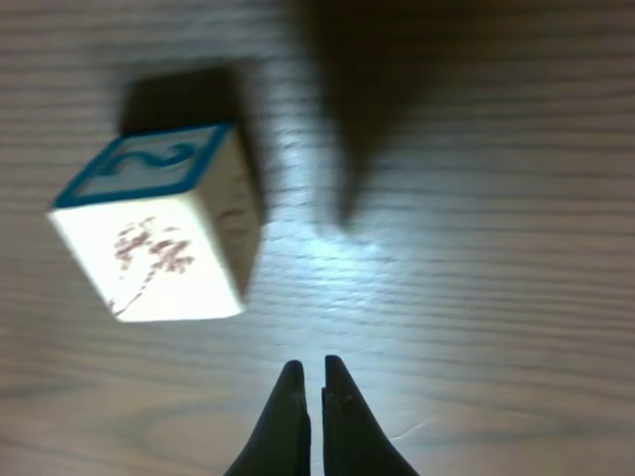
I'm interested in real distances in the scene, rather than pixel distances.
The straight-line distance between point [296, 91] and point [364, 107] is 14 millimetres.
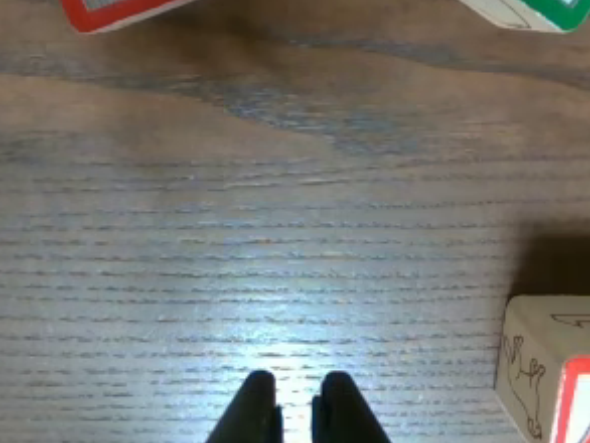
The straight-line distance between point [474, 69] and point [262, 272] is 67 millimetres.
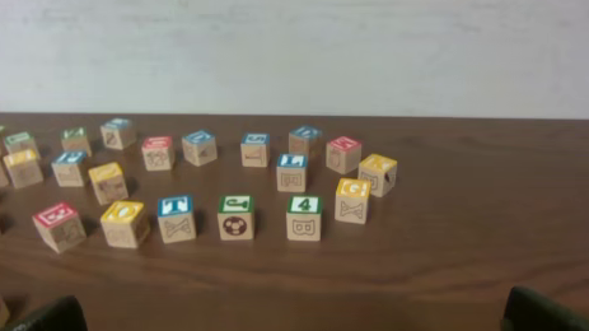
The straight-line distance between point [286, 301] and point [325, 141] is 271 millimetres.
